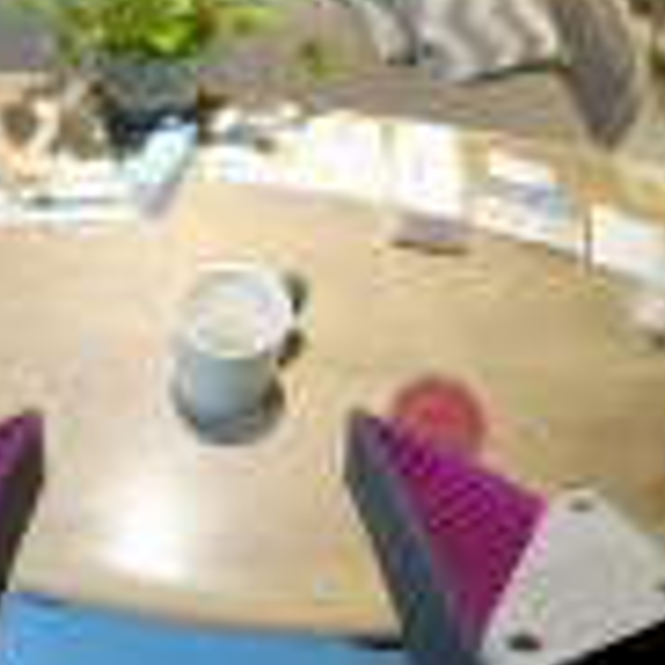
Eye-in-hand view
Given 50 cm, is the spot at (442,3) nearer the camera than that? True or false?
false
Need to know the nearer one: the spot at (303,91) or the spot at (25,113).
The spot at (25,113), it seems.
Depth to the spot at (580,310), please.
I'd estimate 66.6 cm.
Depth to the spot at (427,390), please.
56.5 cm or so.
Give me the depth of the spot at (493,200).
The camera is 74.1 cm from the spot at (493,200).
